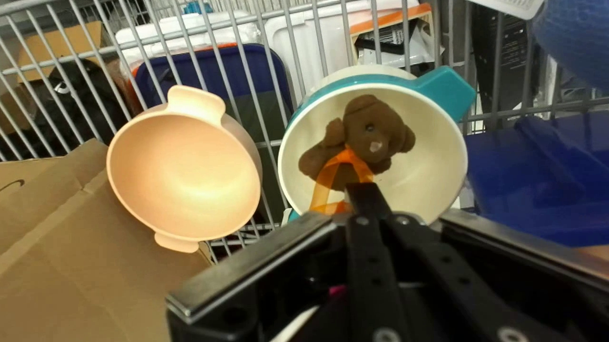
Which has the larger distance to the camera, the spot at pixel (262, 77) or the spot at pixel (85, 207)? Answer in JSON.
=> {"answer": "spot at pixel (262, 77)"}
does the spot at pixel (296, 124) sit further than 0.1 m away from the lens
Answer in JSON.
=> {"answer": true}
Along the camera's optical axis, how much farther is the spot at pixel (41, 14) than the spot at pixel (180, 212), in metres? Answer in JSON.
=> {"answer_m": 0.484}
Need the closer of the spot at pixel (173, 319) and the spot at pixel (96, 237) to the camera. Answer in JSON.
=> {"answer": "spot at pixel (173, 319)"}
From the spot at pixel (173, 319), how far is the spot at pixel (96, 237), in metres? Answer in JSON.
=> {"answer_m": 0.241}
